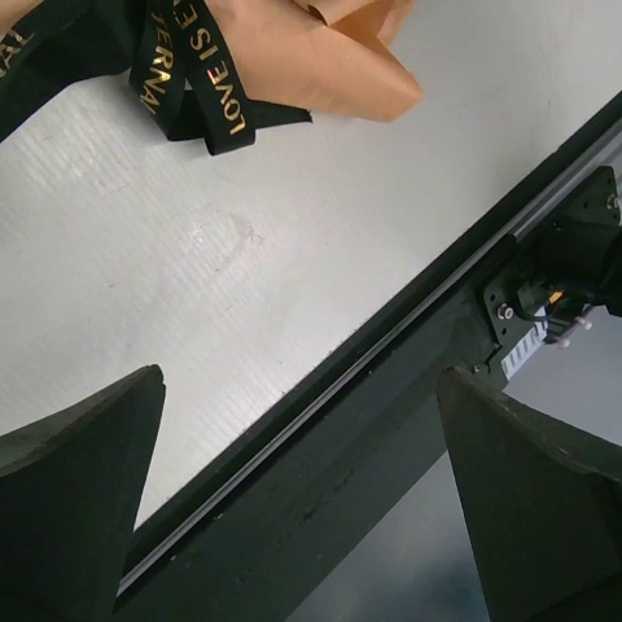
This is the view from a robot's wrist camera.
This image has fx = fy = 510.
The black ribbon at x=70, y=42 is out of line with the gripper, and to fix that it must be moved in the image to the right.
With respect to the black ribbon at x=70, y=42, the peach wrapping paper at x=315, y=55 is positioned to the right in the frame.
